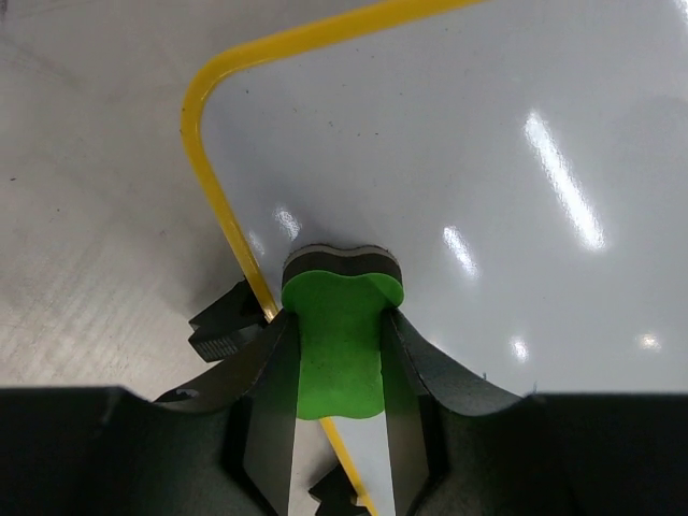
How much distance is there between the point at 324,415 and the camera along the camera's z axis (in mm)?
161

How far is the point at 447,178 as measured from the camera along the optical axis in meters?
0.131

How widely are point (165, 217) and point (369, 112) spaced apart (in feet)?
0.278

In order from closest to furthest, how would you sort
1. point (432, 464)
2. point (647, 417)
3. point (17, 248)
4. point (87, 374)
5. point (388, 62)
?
point (647, 417)
point (432, 464)
point (388, 62)
point (17, 248)
point (87, 374)

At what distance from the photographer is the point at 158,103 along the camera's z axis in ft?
0.452

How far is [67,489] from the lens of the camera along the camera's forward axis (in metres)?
0.030

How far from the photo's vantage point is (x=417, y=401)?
3.07 inches

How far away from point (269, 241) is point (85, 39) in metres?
0.079

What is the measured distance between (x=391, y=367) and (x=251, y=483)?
0.184ft

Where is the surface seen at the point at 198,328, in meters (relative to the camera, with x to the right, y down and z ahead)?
(-0.057, 0.024, 0.162)

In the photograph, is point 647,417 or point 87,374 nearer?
point 647,417

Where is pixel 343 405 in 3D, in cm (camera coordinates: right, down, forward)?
(-0.1, 5.3, 16.0)

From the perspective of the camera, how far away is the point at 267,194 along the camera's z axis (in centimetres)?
12.7

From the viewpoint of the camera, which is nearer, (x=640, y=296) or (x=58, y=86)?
(x=58, y=86)

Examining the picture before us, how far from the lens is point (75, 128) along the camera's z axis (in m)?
0.129

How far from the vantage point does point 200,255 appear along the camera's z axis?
0.540ft

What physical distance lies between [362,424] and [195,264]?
111 mm

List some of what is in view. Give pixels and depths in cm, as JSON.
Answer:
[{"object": "green eraser", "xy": [339, 355], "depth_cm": 14.6}]
